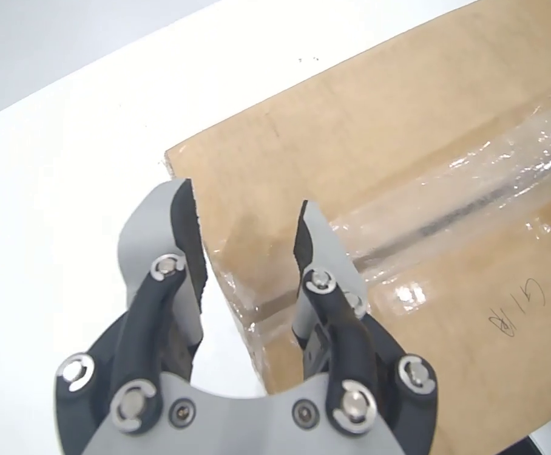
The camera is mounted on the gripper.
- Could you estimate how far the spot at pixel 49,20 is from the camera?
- 1106 mm
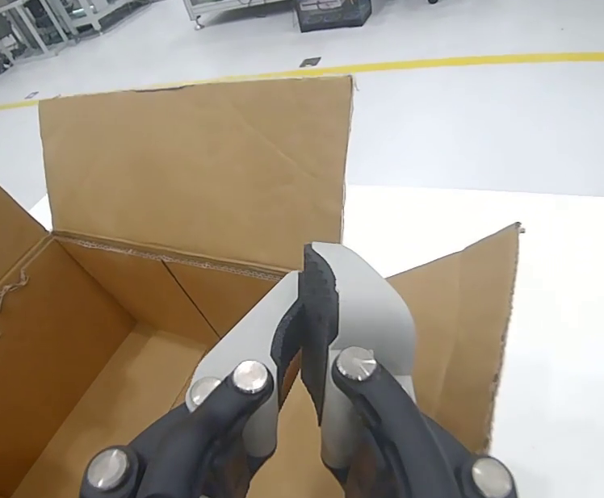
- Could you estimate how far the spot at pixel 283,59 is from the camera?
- 2560 mm
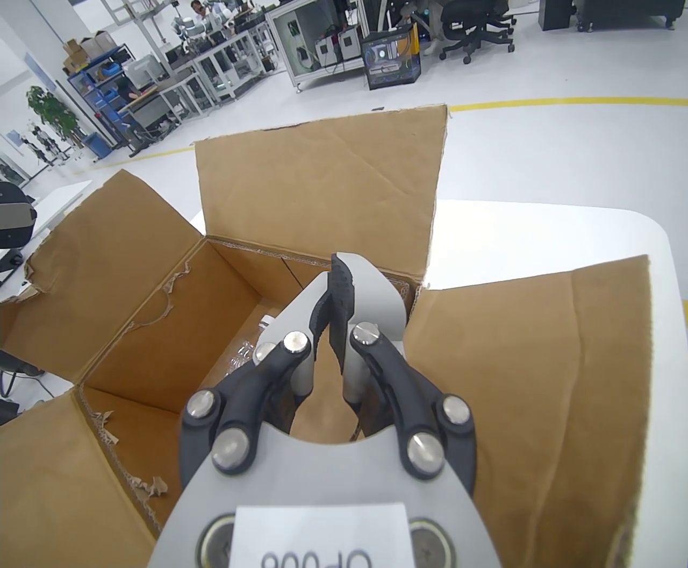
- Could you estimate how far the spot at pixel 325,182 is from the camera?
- 221 mm
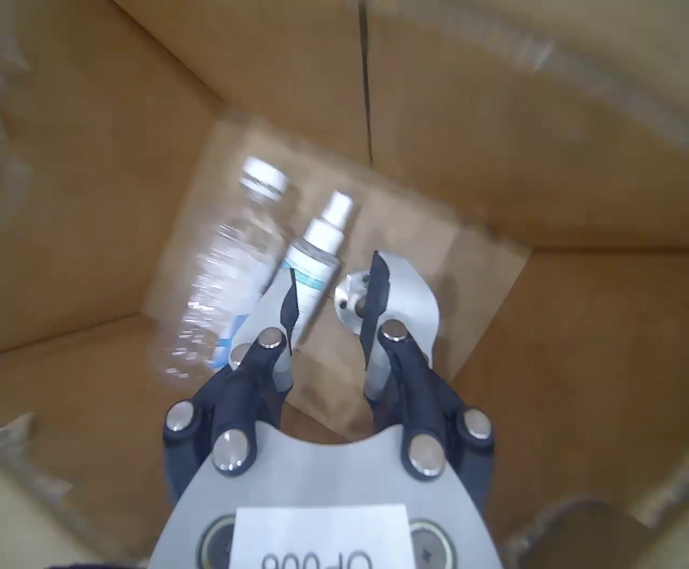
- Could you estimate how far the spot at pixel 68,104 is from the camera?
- 127 mm
